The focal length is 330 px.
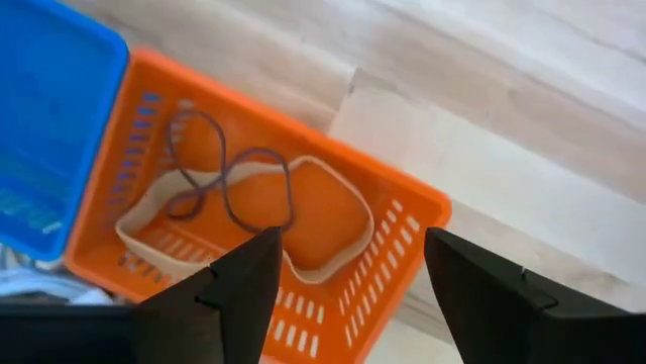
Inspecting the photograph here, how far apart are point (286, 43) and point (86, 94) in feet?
0.409

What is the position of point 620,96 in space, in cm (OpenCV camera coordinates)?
(16.4, -4.9, 18.0)

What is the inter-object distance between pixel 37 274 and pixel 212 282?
171mm

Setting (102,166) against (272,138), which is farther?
(272,138)

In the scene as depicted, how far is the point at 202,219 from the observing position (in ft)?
0.683

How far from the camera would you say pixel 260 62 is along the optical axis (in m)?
0.189

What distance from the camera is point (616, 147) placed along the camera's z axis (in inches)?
7.33

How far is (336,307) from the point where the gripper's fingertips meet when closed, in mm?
112

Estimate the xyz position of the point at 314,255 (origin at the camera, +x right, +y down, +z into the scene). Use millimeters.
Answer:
(-6, 45, 209)

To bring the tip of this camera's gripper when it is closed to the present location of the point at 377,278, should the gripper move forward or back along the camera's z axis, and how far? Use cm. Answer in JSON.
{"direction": "forward", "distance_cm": 6.5}

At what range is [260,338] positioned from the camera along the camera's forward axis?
0.272 ft

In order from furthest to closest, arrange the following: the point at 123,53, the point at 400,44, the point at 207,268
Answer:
the point at 400,44
the point at 123,53
the point at 207,268

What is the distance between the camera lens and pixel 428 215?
0.149 meters

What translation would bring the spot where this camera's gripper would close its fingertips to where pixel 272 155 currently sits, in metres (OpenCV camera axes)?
(-0.041, -0.036, 0.085)

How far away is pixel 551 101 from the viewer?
183 mm

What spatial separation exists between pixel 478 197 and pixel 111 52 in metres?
0.203

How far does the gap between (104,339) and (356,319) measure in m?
0.157

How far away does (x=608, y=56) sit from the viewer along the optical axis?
0.177m

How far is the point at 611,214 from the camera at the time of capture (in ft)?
0.638

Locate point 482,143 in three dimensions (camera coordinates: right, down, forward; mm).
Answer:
(93, -24, 191)

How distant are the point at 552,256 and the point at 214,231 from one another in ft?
0.698

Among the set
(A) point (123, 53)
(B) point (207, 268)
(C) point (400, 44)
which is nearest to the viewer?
(B) point (207, 268)

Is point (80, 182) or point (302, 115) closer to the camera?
point (80, 182)

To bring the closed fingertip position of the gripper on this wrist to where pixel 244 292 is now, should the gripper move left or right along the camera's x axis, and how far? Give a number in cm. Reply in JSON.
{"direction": "left", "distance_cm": 2.7}

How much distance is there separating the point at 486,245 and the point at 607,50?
0.411ft

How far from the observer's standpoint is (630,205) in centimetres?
19.3

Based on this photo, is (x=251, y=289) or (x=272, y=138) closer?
(x=251, y=289)
